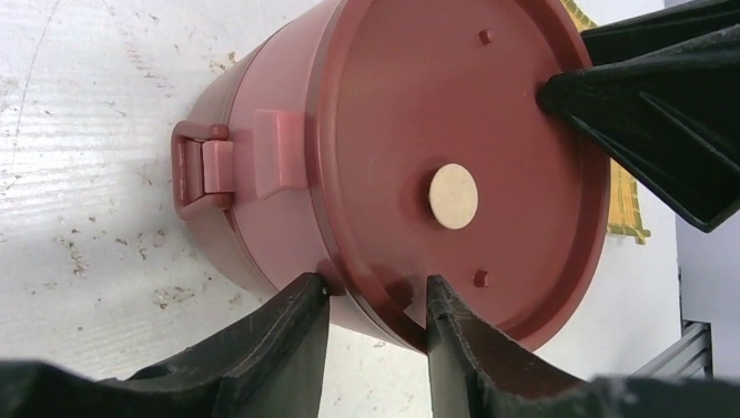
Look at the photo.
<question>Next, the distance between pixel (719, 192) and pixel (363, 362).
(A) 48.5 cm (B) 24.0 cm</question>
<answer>B</answer>
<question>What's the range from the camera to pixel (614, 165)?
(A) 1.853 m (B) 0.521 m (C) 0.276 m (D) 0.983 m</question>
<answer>B</answer>
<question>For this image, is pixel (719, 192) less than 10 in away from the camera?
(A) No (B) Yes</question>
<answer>B</answer>
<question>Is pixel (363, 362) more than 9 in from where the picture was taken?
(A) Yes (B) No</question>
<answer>A</answer>
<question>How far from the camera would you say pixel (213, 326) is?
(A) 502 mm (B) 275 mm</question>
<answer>B</answer>
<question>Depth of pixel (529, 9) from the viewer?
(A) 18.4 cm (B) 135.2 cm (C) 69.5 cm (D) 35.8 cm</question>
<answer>A</answer>
